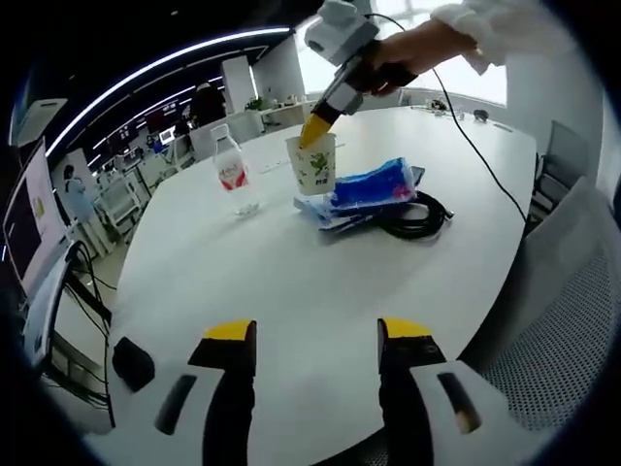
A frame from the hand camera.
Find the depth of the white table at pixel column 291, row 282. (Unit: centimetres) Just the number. 23.9
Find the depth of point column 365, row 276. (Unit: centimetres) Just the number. 22.7
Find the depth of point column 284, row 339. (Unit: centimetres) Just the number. 18.3
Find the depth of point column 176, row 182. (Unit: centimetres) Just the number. 73.2
